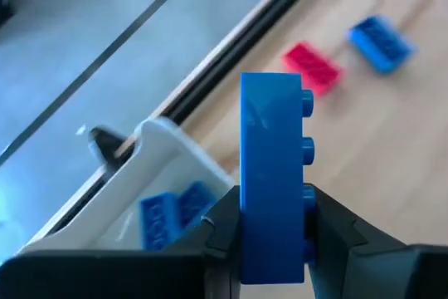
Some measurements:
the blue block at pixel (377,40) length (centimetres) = 6.6
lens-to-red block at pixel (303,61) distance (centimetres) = 30.7
